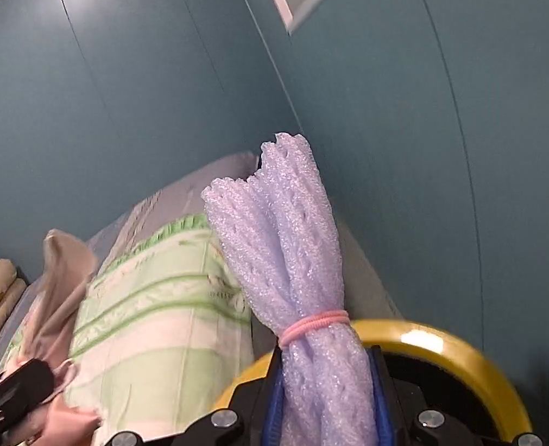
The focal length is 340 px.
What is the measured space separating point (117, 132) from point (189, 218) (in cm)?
101.0

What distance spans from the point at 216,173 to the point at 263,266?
134.6 cm

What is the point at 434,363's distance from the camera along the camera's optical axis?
0.753 feet

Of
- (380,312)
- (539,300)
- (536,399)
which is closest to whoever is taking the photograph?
(539,300)

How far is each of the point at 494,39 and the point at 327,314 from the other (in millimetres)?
181

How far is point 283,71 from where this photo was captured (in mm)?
1340

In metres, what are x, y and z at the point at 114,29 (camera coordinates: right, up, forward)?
(-0.855, 1.016, 1.370)

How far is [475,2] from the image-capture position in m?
0.140

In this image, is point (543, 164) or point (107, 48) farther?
point (107, 48)

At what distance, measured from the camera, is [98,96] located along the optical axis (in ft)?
4.950

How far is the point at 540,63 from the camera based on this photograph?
0.116m

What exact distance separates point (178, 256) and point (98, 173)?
4.356 ft

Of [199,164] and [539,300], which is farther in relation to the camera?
[199,164]

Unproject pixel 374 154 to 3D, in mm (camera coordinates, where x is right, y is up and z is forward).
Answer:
(166, 120, 544)

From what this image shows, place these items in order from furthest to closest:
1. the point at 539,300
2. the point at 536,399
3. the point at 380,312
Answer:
1. the point at 380,312
2. the point at 536,399
3. the point at 539,300

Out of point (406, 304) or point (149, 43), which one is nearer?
point (406, 304)

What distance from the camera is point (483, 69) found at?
16.8cm

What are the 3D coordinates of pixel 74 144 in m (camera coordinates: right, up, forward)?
(-1.127, 0.472, 1.590)

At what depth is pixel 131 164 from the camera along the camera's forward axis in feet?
5.508

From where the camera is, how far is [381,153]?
50.1cm

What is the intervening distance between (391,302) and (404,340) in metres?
0.808

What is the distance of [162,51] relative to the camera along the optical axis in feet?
4.773

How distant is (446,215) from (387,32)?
8.15 inches
